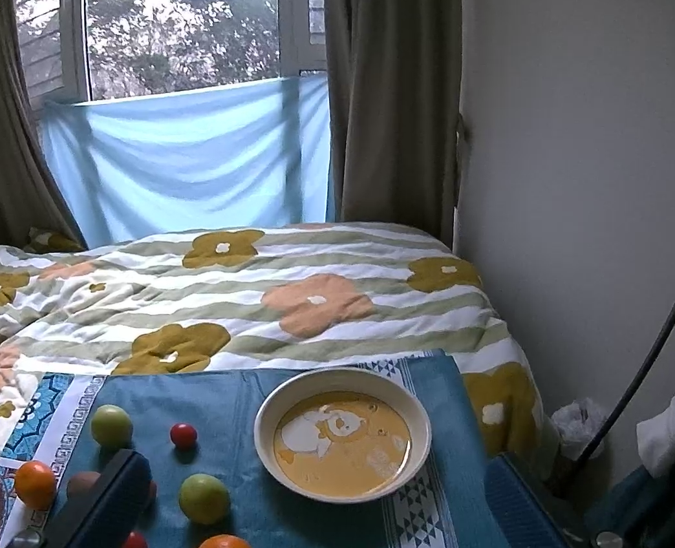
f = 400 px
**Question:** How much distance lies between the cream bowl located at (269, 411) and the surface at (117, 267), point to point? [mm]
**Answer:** Roughly 1060 millimeters in a straight line.

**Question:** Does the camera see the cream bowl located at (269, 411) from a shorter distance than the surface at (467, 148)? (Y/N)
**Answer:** Y

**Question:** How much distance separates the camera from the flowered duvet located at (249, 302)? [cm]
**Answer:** The depth is 104.2 centimeters.

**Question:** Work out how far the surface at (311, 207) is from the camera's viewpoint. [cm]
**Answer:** Roughly 178.4 centimeters from the viewpoint.

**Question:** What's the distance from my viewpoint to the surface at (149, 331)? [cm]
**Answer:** Roughly 94.2 centimeters.

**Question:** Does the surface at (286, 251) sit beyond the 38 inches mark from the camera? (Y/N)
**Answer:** Y

